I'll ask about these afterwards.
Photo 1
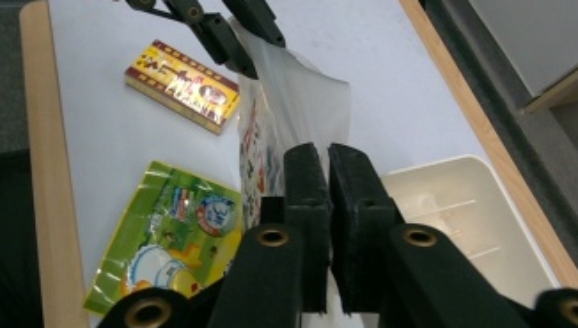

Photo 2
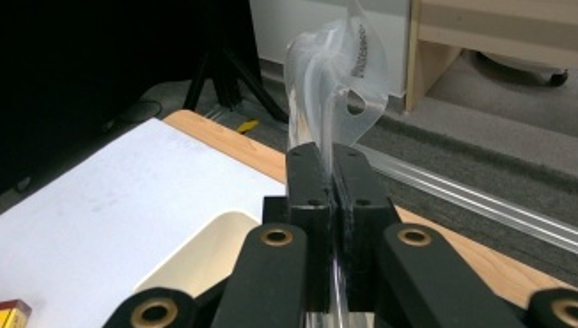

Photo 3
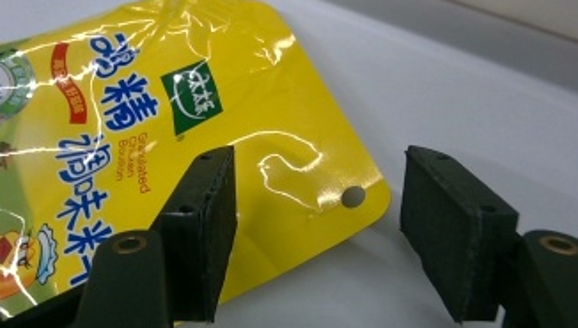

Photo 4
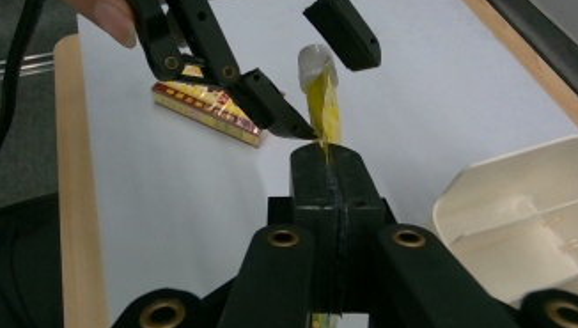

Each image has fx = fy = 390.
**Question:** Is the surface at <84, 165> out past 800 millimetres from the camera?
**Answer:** no

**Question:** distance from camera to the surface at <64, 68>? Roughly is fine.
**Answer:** 432 millimetres

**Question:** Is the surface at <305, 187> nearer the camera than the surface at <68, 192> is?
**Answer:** yes

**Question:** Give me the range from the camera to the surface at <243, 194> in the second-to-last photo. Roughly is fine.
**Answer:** 109 millimetres

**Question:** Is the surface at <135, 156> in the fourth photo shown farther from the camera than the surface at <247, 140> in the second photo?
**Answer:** no

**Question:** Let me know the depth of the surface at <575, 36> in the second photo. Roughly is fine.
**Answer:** 1064 millimetres

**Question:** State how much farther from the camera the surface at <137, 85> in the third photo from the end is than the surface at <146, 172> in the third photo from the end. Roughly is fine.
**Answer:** 1056 millimetres

